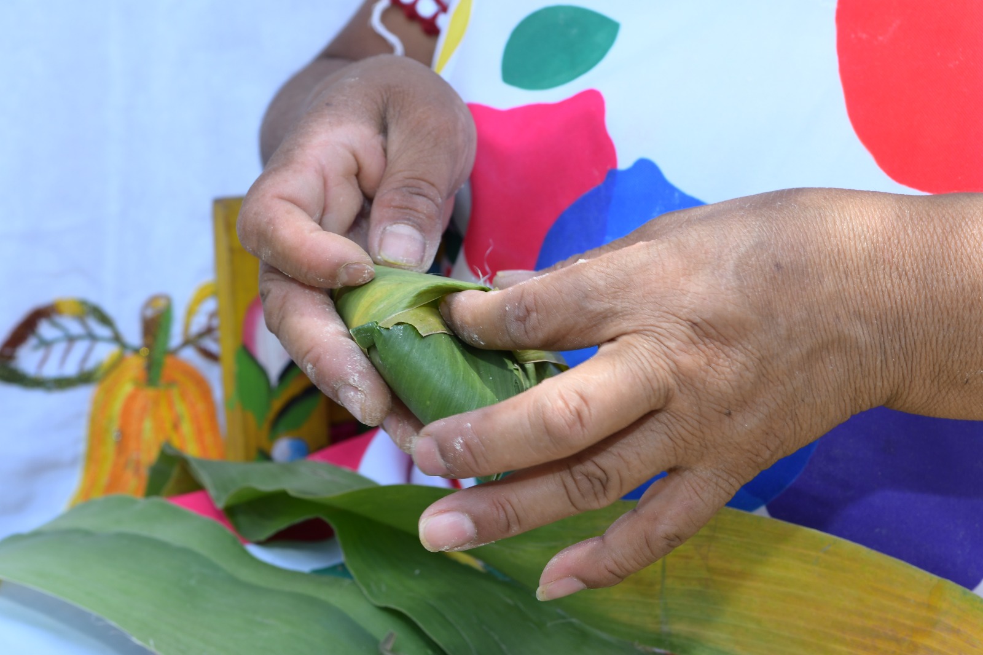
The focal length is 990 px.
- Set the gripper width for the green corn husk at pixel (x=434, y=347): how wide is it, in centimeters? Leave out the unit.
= 4.3
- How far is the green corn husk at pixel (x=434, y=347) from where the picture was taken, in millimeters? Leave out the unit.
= 309
